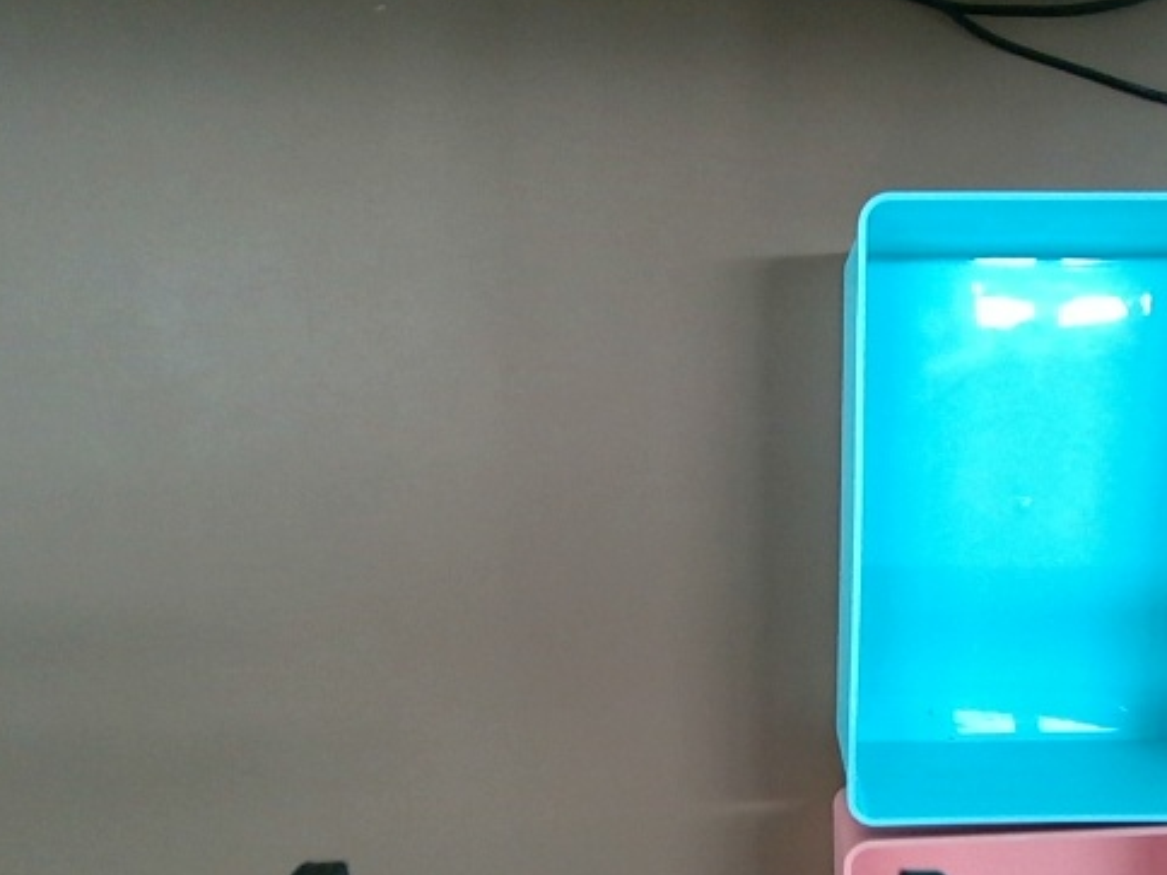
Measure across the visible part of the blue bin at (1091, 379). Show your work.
True size ≈ 31.6 cm
Opposite edges: (1087, 820), (1100, 193)
Apparent size = √((1100 - 1087)² + (820 - 193)²) = 627 px
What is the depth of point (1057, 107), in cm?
53.4
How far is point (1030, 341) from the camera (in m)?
0.552
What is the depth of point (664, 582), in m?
0.571
